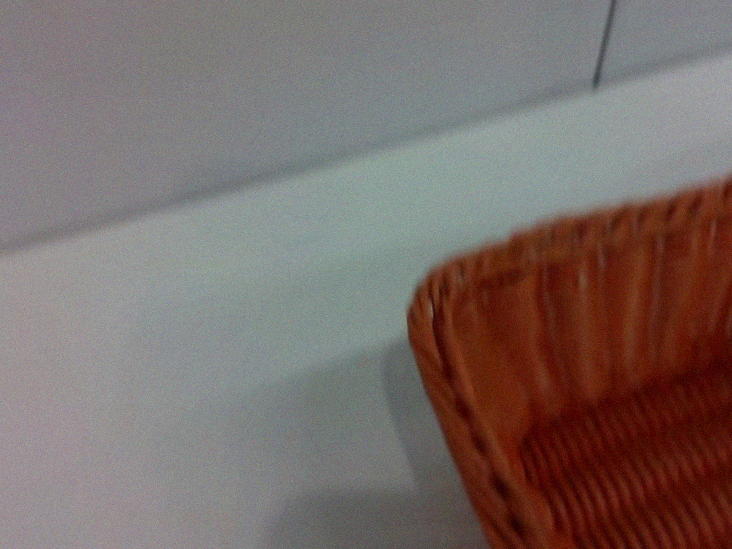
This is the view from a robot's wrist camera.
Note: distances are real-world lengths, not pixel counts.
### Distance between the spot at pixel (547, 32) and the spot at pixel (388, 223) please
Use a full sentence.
The Euclidean distance from the spot at pixel (547, 32) to the spot at pixel (388, 223) measures 6.3 in.

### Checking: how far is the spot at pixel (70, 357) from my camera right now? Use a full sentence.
Relative to the camera, the spot at pixel (70, 357) sits at a depth of 15.6 in.

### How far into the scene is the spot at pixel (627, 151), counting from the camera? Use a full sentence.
Seen from the camera, the spot at pixel (627, 151) lies at a depth of 18.3 in.

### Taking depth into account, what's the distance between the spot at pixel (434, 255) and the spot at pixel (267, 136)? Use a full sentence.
Between the spot at pixel (434, 255) and the spot at pixel (267, 136), the distance is 5.1 in.

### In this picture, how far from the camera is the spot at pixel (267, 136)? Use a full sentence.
Looking through the camera, the spot at pixel (267, 136) is about 17.4 in away.

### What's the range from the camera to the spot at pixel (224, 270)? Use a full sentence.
The camera's distance to the spot at pixel (224, 270) comes out to 17.0 in.

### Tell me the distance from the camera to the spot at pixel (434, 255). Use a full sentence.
The distance from the camera to the spot at pixel (434, 255) is 16.5 in.

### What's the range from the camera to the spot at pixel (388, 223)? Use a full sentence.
Looking through the camera, the spot at pixel (388, 223) is about 17.5 in away.

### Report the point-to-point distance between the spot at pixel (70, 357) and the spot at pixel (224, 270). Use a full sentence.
As the crow flies, the spot at pixel (70, 357) to the spot at pixel (224, 270) is 3.9 in.

